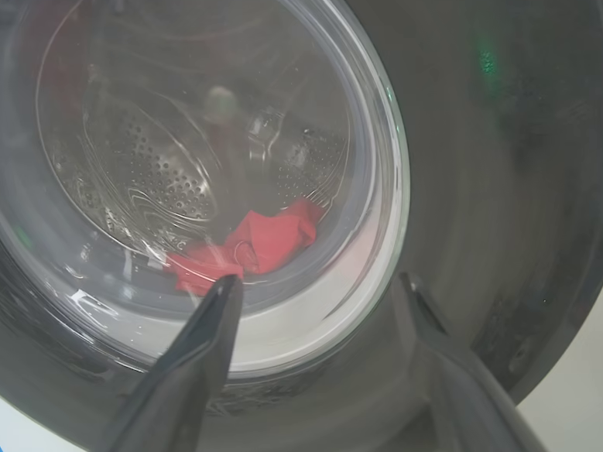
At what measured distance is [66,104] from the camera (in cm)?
32.2

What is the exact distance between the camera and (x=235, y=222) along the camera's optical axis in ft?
1.324

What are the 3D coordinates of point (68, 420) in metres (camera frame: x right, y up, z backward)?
(-0.205, -0.172, -0.336)

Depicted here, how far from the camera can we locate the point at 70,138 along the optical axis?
13.42 inches

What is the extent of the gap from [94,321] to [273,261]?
0.179 metres

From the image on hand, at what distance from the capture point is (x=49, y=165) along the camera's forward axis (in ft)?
1.121

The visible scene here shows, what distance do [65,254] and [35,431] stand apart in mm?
222

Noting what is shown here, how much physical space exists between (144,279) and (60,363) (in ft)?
0.333

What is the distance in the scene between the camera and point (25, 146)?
12.58 inches

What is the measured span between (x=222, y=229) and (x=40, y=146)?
0.579 ft

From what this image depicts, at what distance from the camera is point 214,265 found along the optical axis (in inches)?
16.16

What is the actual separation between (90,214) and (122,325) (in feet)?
0.369

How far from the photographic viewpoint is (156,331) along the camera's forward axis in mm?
373

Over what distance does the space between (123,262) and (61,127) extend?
140mm

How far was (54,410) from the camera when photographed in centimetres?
33.7

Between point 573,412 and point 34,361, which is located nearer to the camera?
point 34,361

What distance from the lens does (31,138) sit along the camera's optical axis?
0.320 m

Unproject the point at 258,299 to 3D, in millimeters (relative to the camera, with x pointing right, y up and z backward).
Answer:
(-41, -74, -378)

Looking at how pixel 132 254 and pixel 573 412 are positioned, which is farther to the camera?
pixel 573 412

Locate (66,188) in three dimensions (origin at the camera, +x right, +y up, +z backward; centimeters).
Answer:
(-21.9, 3.5, -35.8)
